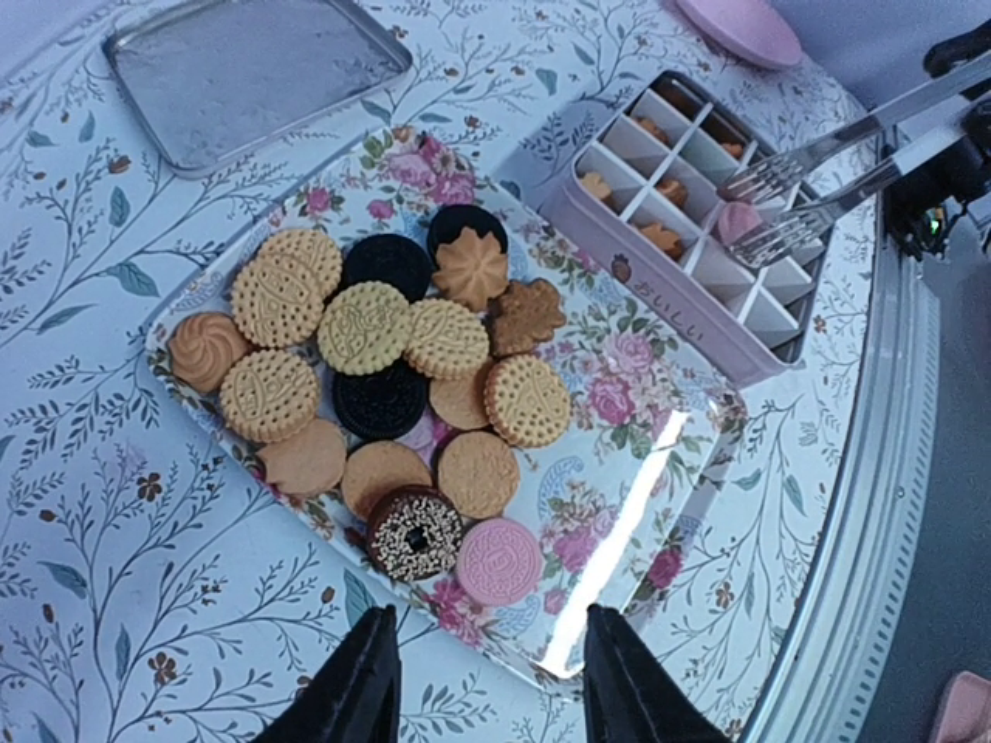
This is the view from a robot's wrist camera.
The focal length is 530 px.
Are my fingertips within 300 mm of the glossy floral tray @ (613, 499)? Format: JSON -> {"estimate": true}
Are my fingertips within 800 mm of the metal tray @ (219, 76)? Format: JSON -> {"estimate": true}
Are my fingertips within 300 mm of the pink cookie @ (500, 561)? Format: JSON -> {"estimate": true}
